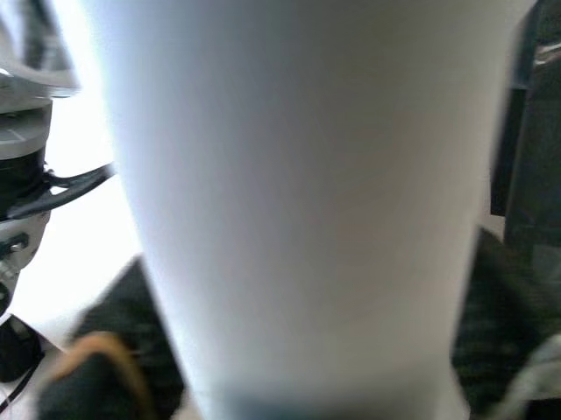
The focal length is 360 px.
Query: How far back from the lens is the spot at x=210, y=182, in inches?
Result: Around 1.9 in.
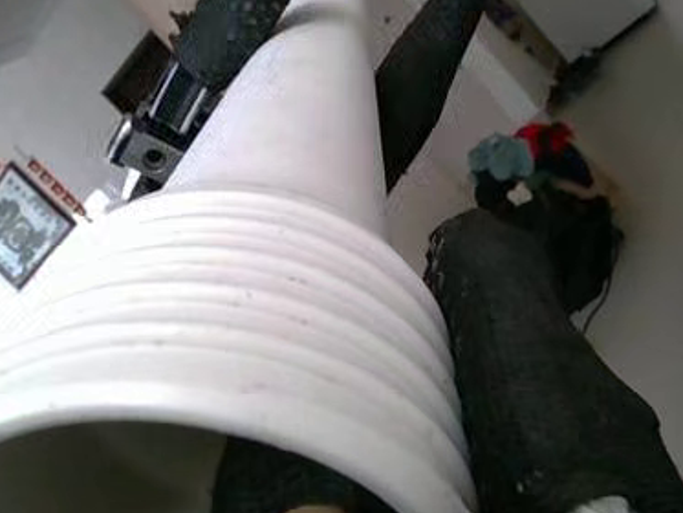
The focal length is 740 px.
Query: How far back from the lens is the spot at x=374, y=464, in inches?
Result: Around 2.4 in.
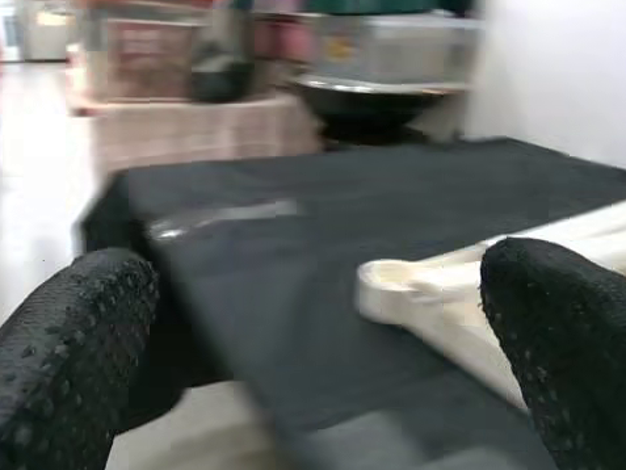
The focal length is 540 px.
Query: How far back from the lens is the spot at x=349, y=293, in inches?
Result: Around 17.9 in.
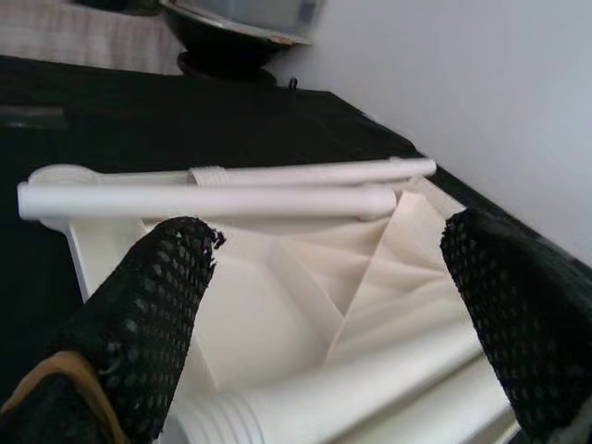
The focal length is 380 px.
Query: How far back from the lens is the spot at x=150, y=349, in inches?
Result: Around 2.6 in.
